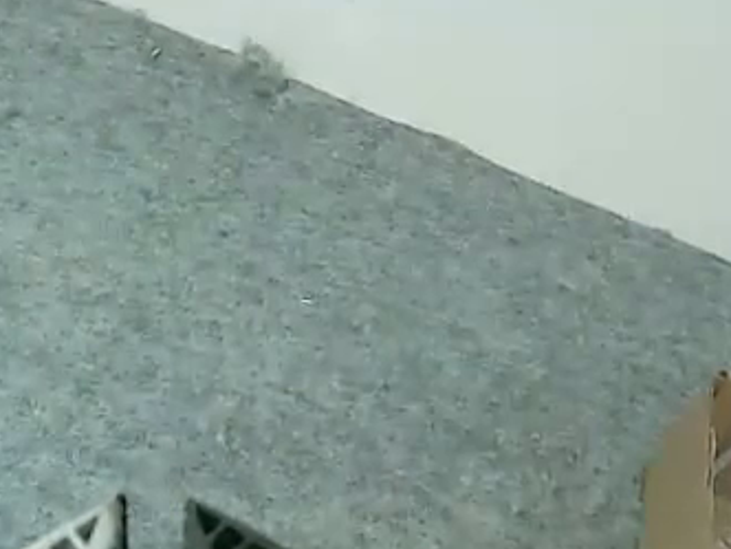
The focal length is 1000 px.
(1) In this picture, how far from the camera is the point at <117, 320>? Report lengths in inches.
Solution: Approximately 16 in.
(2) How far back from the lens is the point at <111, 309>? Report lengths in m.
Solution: I'd say 0.40 m.
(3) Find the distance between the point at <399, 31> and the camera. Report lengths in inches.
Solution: Depth: 23 in.
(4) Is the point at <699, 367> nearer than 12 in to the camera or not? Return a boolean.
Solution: false
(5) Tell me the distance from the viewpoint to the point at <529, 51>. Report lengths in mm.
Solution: Estimated at 565 mm.
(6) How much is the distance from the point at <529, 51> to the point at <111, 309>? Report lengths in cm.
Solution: My estimate is 28 cm.
